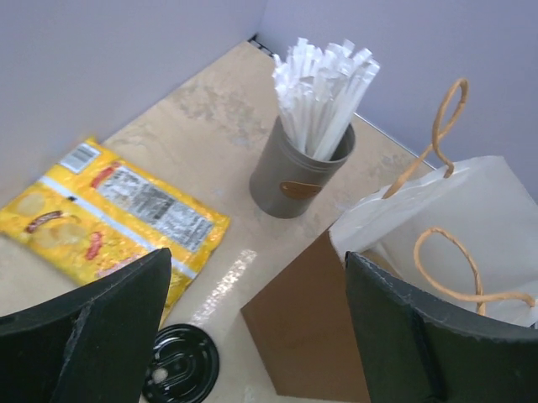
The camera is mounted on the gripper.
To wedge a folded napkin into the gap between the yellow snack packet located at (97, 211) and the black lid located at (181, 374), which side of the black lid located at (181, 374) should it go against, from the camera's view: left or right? left
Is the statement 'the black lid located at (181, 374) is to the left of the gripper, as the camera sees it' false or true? true
